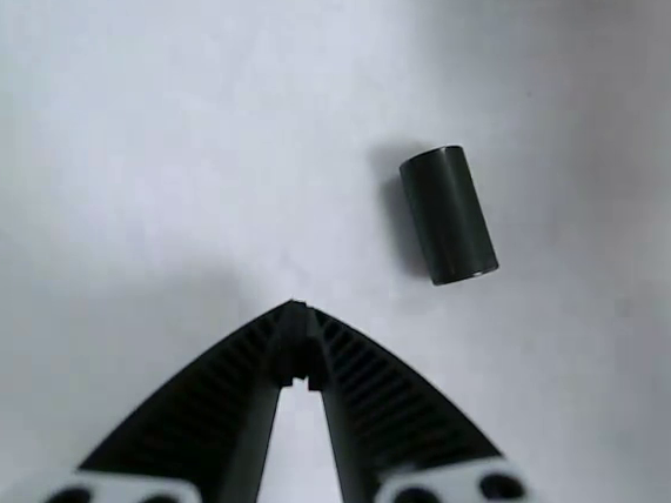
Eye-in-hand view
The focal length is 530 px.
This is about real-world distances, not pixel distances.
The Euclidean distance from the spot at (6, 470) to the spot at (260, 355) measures 8.5 centimeters.
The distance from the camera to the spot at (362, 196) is 15.4 centimeters.
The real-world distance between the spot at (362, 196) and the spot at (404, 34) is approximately 5.1 centimeters.
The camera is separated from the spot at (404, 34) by 15.9 centimeters.
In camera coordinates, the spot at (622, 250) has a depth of 15.7 centimeters.
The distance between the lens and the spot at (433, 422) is 9.2 centimeters.
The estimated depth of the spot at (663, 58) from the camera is 16.3 centimeters.
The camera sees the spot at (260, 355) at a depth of 11.1 centimeters.
